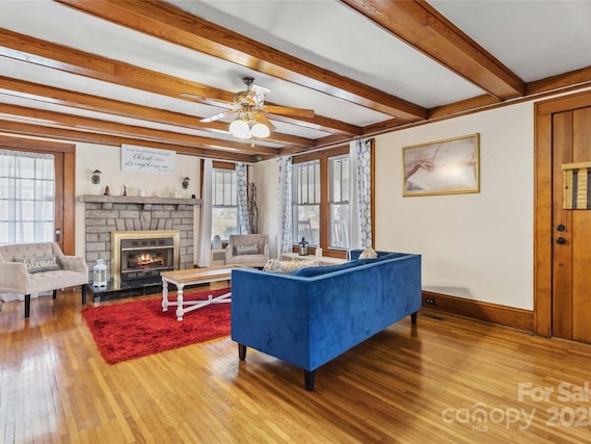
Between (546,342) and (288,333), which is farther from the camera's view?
(546,342)

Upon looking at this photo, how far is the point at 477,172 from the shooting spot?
13.1 ft

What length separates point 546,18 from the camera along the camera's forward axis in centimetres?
237

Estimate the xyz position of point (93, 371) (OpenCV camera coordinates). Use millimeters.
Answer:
(-1647, 1222, 2727)

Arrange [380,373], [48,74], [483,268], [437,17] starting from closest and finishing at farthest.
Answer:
[437,17], [380,373], [48,74], [483,268]

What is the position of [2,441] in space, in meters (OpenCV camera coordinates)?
(-1.67, 1.25, 1.90)

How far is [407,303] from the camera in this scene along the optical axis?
3617 mm

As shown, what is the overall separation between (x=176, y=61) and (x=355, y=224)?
346 centimetres

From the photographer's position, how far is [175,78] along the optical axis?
3.31 metres

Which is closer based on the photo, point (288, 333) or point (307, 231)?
point (288, 333)

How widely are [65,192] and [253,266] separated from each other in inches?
131

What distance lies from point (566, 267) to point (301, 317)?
9.43 feet

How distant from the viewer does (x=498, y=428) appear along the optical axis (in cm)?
204

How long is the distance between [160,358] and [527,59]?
4.23 m

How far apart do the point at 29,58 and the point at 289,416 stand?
3.30m

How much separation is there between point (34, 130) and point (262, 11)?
4476mm

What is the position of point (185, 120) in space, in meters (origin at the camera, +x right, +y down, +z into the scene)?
(-1.51, -1.39, 4.57)

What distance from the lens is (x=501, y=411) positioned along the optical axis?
2.23 m

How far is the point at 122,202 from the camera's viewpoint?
574 cm

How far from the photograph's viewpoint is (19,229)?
16.6ft

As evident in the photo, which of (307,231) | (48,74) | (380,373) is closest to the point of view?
(380,373)

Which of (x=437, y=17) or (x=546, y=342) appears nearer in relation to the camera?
(x=437, y=17)

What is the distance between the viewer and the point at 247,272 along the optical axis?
9.29 ft
